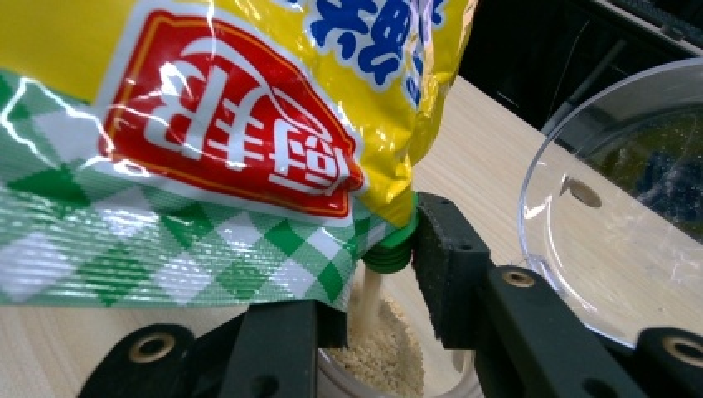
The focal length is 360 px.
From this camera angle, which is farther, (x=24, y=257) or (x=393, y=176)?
(x=393, y=176)

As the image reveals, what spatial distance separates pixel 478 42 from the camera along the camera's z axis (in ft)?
6.18

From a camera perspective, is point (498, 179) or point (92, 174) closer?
point (92, 174)

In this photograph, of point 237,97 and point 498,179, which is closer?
point 237,97

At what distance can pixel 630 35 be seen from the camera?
3.429 ft

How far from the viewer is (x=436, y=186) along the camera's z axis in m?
0.33

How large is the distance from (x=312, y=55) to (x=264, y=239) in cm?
3.5

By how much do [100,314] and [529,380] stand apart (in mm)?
184

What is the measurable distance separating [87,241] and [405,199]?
0.06 meters

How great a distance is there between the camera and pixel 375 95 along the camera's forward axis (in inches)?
2.95

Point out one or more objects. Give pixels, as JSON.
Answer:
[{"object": "small jar", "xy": [382, 365]}, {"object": "clear lid", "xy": [614, 216]}]

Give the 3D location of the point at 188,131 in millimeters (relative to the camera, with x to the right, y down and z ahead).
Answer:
(-25, -10, 54)

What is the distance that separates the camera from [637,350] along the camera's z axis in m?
0.06

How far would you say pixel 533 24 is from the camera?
1.67 m

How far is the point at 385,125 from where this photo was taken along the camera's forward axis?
7.7 cm

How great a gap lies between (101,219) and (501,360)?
0.07 m

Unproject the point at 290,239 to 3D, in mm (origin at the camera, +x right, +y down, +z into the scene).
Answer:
(-11, 7, 67)

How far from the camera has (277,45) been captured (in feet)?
0.20
